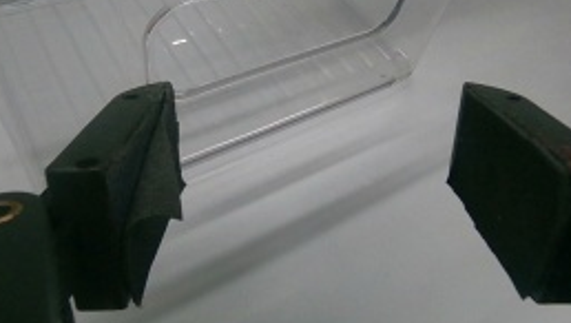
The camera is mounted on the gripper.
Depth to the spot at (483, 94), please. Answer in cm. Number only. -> 9.7
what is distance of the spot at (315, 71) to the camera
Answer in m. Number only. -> 0.199
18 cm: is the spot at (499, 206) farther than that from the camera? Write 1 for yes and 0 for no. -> 0
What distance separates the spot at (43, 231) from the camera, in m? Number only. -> 0.069
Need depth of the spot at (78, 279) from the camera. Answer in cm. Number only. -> 7.8
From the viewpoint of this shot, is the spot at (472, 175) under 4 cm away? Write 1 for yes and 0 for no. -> 0
